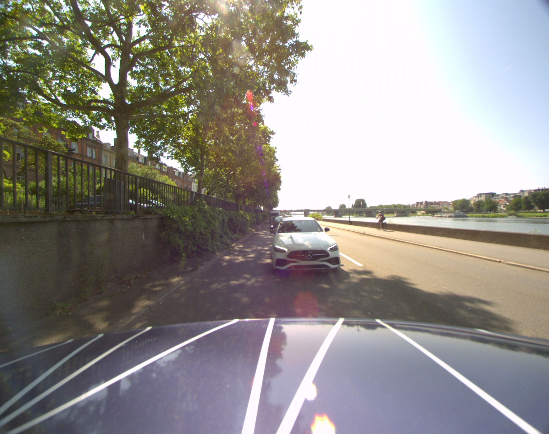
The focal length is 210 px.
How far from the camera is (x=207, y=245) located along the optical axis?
7929 millimetres

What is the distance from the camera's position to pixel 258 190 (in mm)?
32745

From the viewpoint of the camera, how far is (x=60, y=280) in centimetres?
315

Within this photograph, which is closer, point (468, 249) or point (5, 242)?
point (5, 242)

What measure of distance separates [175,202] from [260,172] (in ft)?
73.0

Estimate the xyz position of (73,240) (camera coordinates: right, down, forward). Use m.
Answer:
(-3.35, 0.39, 3.37)

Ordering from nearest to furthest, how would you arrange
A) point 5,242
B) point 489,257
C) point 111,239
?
point 5,242 → point 111,239 → point 489,257

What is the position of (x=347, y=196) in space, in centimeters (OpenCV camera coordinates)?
(961, -281, 2741)

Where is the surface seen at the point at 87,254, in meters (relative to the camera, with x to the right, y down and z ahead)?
(-3.28, 0.66, 3.57)

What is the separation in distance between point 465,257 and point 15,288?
37.2ft

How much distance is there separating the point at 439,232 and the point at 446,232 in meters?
0.45

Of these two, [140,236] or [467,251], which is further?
[467,251]

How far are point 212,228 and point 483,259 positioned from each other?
9.82 metres

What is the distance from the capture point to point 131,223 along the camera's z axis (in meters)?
4.69

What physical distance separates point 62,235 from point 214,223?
5.80m

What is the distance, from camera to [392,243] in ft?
38.8

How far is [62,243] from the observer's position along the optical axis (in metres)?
3.22

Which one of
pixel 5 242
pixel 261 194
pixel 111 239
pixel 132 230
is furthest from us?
pixel 261 194

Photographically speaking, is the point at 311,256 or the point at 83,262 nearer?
the point at 83,262

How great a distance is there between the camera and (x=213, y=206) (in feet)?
38.4

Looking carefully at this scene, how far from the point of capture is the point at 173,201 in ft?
23.2

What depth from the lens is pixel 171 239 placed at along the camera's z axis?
611 cm

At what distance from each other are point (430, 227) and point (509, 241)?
481 cm
